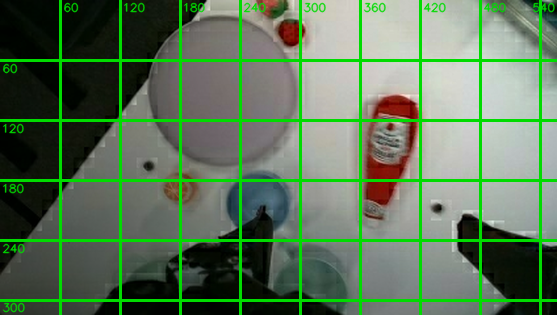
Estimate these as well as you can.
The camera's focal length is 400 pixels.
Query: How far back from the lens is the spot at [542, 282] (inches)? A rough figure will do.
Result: The depth of the spot at [542, 282] is 5 inches.
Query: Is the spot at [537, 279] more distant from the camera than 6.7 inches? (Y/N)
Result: N
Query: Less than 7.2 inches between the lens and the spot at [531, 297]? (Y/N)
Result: Y
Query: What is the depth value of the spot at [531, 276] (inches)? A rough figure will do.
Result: The spot at [531, 276] has a depth from the camera of 5 inches.
